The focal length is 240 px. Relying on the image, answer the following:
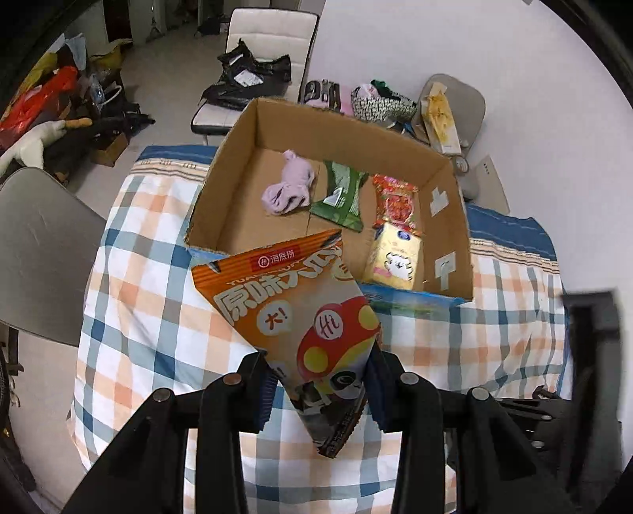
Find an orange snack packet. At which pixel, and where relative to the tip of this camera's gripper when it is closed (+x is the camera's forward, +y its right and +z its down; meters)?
(301,312), offset (-0.044, -0.006, -0.019)

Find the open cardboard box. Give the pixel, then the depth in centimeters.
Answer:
(234, 154), 28.2 centimeters

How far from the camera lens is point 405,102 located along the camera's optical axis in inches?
36.74

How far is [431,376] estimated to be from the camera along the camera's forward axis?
0.314 metres

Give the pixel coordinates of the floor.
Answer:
(153, 85)

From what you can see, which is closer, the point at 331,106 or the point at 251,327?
the point at 251,327

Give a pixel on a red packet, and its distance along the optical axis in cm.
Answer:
[396, 197], 36.4 cm

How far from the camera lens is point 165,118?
1213 mm

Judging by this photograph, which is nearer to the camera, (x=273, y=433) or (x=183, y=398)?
(x=183, y=398)

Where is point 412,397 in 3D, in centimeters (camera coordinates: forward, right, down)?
(6.6, 3.0, 4.2)

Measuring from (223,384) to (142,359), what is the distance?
0.847 ft

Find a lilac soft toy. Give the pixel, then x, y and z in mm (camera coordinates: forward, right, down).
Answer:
[289,189], at (306, -39, -103)

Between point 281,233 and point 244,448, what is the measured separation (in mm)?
290

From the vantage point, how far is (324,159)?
1.269 ft

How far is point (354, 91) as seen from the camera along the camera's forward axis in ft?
2.687

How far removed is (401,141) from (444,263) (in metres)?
0.199

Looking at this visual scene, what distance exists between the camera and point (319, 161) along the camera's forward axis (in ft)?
1.284

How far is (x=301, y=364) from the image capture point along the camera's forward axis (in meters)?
0.091

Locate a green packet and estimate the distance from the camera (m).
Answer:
[340, 193], 0.324 m

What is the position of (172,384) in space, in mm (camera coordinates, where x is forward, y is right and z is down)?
(232, -178, 141)

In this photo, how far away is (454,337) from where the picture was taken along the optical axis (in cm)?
34.3

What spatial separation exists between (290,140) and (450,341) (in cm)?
41.7

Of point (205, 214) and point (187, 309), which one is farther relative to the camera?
point (187, 309)
